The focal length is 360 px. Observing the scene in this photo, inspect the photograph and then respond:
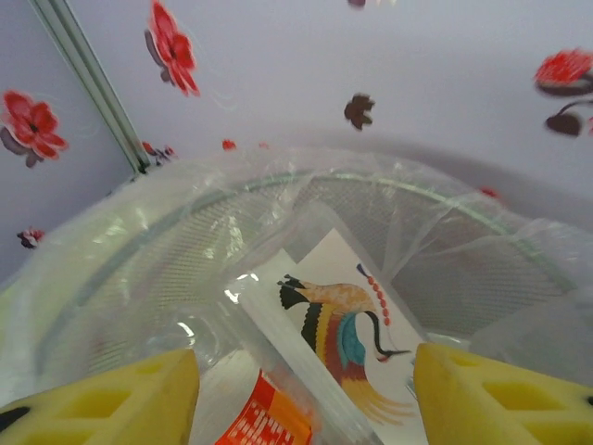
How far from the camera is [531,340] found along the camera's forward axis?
0.184 metres

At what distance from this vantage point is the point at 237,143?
51.9 centimetres

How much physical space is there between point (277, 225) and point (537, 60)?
22.0 centimetres

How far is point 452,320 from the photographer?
0.253 m

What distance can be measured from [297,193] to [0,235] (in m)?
0.589

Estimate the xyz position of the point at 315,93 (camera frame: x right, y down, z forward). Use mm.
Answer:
(17, -138, 383)

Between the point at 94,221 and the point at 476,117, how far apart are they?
29.9cm

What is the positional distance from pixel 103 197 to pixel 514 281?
71.6 cm

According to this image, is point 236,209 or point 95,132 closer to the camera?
point 236,209

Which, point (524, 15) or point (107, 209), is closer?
point (107, 209)

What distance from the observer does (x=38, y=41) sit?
20.36 inches

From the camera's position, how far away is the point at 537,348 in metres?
0.180

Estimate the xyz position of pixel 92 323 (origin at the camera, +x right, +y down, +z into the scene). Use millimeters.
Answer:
(-100, 48, 173)

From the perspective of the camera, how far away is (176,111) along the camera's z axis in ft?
1.803

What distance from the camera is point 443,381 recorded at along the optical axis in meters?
0.076

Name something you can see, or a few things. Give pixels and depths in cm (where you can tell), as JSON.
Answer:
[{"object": "clear packet", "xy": [338, 334]}, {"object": "red-labelled bottle", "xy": [269, 422], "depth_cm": 16.1}]

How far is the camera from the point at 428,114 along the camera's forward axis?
0.329 m

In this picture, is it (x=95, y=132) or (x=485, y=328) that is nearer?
(x=485, y=328)
